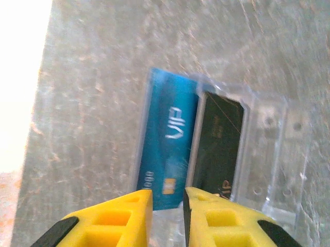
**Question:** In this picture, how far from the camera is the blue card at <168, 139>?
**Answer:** 13.4 cm

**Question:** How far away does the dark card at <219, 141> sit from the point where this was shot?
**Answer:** 14.2 cm

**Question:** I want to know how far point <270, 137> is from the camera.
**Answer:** 19.5 cm

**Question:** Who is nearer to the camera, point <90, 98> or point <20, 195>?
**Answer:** point <90, 98>

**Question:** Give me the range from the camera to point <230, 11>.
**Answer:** 22.3 cm

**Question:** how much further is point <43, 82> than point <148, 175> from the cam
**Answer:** 23.3 cm

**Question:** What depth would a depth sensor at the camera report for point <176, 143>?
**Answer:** 13.7 cm

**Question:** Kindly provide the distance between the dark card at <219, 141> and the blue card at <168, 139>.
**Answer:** 3.7 cm

